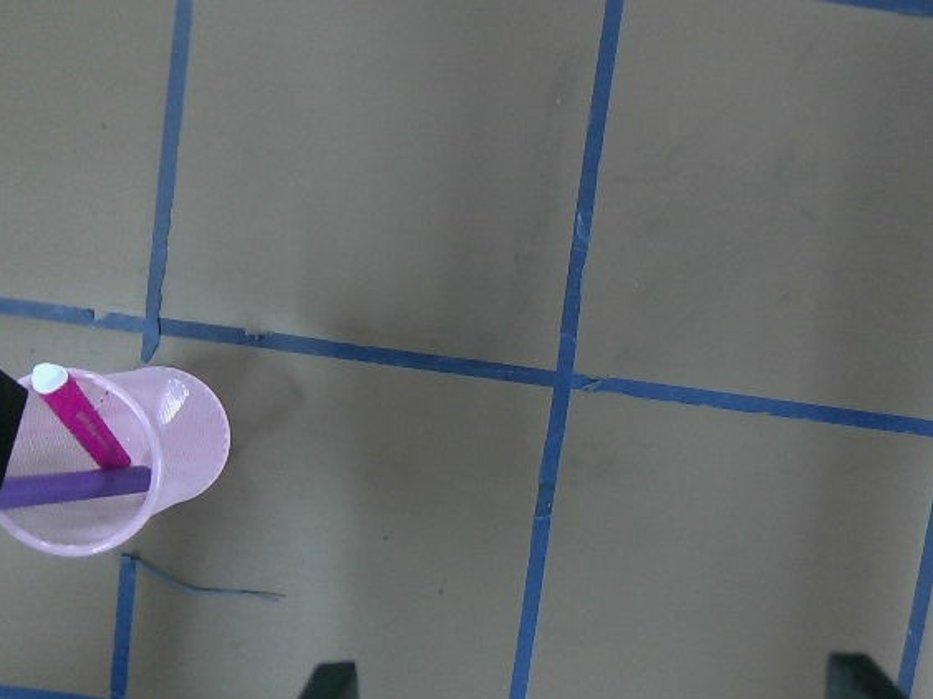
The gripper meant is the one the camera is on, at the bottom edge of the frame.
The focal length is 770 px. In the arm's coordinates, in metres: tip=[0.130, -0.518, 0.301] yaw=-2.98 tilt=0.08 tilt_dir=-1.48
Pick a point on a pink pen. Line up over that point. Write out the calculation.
Pink pen: pixel (53, 381)
Going straight down, the gripper lands at: (549, 479)
Error right in the picture ~ -0.225 m
Error up in the picture ~ 0.065 m
Picture right, in the arm's axes = (cos(yaw), sin(yaw)) = (cos(-2.98), sin(-2.98)) = (-0.987, -0.161)
Picture up, in the arm's axes = (-sin(yaw), cos(yaw)) = (0.161, -0.987)
Move = error right * picture right + error up * picture up = -0.225 * (-0.987, -0.161) + 0.065 * (0.161, -0.987) = (0.233, -0.028) m
Goal = tip + move = (0.130, -0.518) + (0.233, -0.028) = (0.363, -0.546) m
Distance to move = sqrt(0.233**2 + (-0.028)**2) = 0.235 m
Lined up before the move (within 0.02 m)? 0.235 >= 0.02, so no
